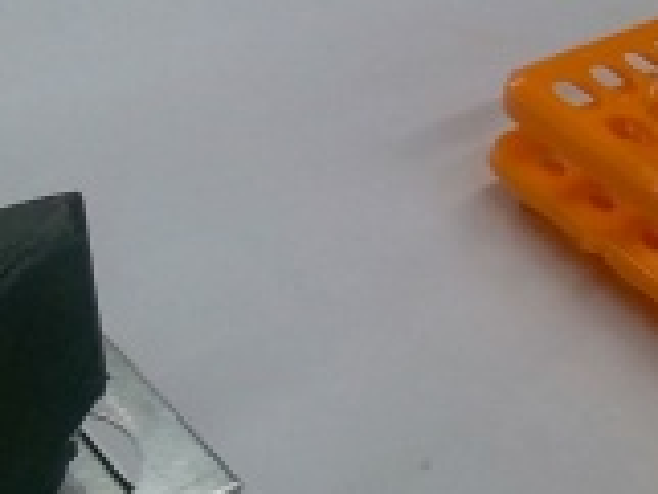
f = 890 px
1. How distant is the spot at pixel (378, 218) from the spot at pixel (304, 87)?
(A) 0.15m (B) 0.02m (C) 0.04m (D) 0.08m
(D)
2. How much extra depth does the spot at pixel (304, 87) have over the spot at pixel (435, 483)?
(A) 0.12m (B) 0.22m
(A)
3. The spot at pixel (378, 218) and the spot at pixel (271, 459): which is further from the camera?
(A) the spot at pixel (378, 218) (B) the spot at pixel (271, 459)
(A)
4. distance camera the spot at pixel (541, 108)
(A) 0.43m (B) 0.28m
(B)
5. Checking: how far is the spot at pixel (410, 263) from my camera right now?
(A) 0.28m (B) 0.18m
(A)
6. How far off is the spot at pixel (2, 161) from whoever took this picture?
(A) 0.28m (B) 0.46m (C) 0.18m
(A)
